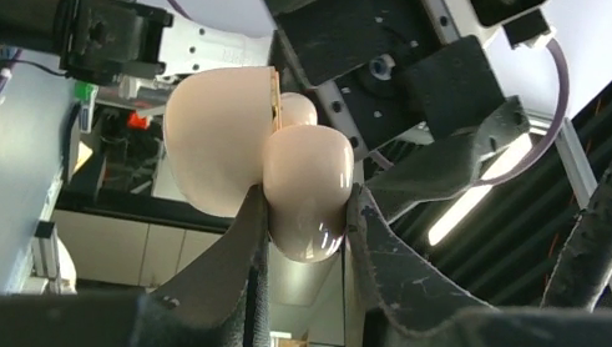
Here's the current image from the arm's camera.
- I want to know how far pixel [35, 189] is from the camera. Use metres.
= 0.816
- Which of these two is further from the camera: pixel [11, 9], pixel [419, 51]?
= pixel [11, 9]
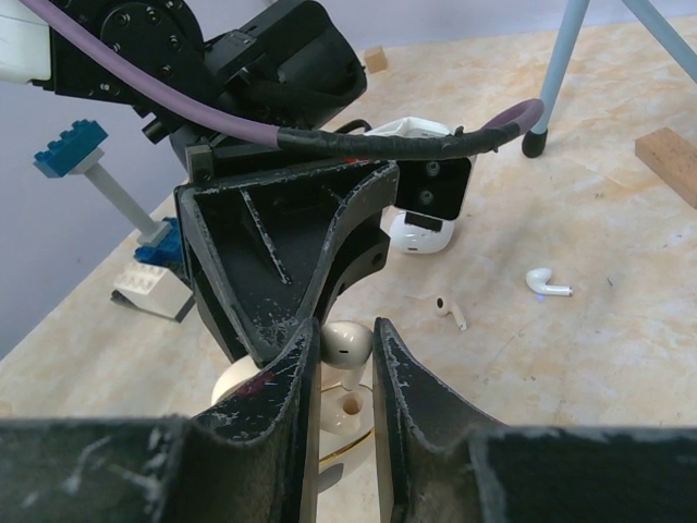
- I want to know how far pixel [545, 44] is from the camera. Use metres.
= 0.532
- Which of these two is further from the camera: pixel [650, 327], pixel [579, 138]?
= pixel [579, 138]
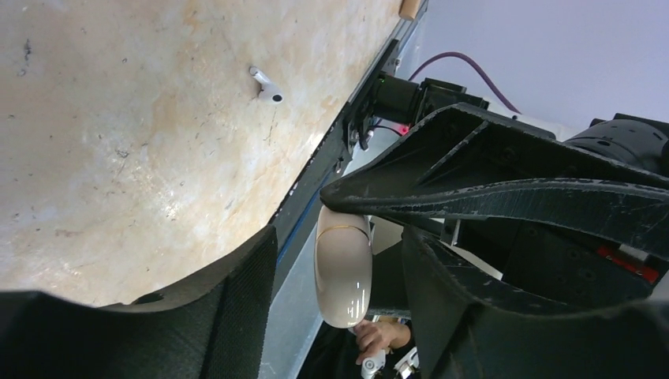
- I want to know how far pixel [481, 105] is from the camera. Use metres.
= 0.429
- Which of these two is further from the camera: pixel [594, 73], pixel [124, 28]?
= pixel [594, 73]
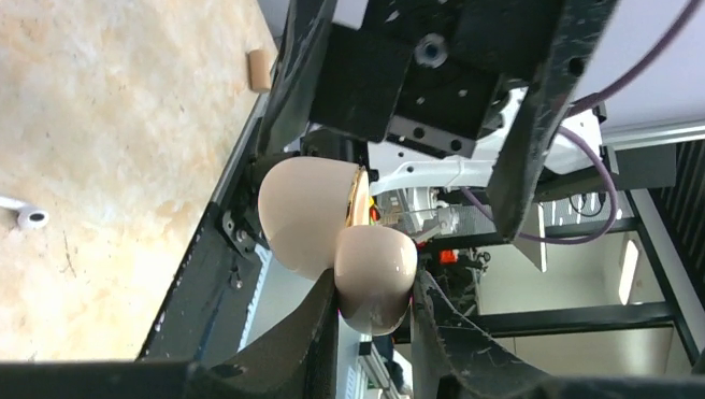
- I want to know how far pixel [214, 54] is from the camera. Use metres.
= 0.544
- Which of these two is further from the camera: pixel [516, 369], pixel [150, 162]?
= pixel [150, 162]
